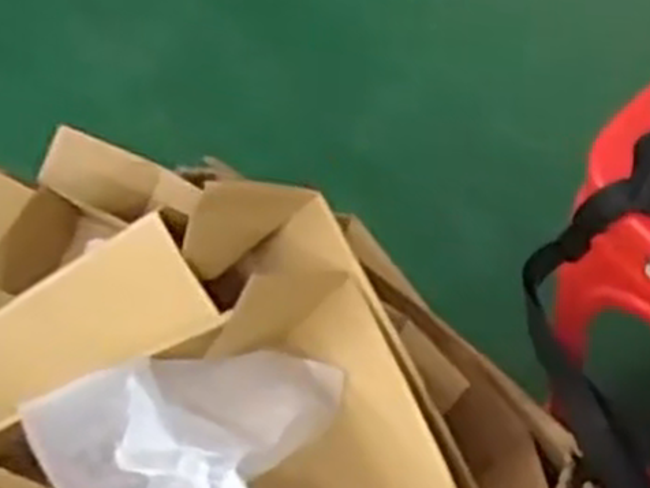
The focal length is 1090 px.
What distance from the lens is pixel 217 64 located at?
148.8cm

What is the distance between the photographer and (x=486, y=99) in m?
1.41

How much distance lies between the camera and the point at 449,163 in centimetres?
135.8

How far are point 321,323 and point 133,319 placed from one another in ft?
0.34

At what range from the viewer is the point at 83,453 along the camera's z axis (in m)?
0.59

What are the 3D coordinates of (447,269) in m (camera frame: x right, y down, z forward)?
(0.151, 0.032, 1.348)

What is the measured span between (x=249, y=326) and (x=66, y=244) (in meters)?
0.17

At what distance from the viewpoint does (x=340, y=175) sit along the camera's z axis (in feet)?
4.46

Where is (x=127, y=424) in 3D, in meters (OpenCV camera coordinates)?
(-0.101, 0.095, 0.601)

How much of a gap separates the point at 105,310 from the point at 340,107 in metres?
0.79

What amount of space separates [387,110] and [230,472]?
885 millimetres

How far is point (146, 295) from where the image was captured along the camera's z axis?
633mm

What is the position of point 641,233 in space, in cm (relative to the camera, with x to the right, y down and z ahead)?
(21.5, -0.8, 72.5)

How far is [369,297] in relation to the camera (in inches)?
25.16

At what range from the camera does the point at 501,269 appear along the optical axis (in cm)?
133.0

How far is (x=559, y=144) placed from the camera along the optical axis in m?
1.34
